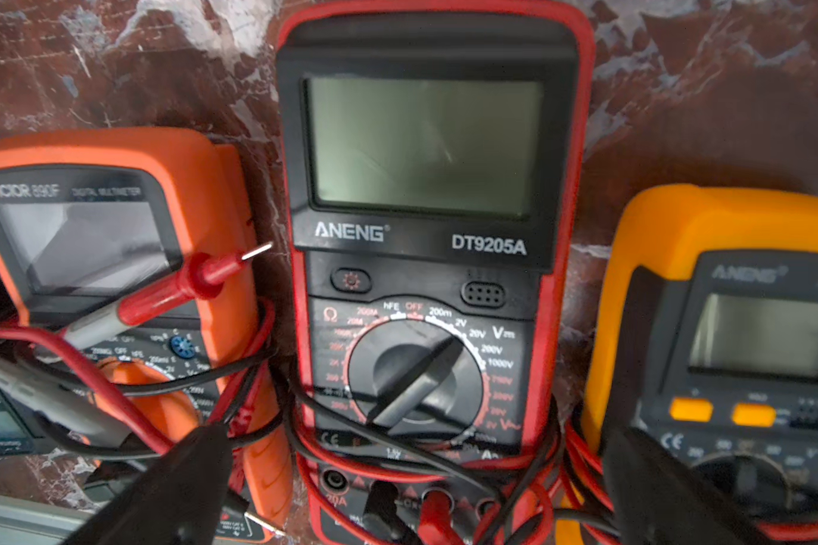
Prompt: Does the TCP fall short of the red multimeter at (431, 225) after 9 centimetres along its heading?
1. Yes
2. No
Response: 2. No

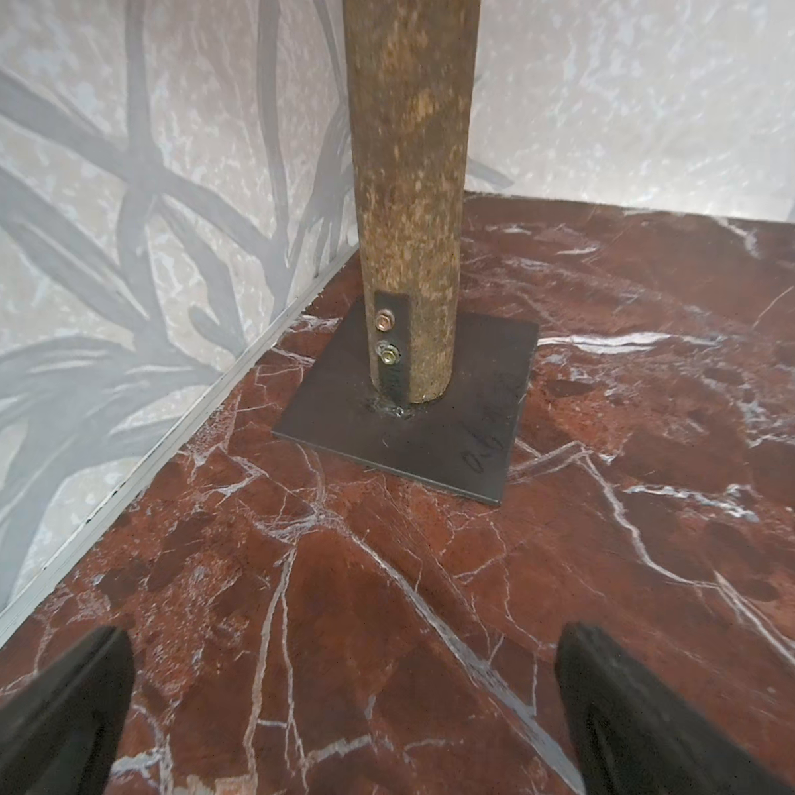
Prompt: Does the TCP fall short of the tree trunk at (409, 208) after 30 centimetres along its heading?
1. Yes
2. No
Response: 2. No

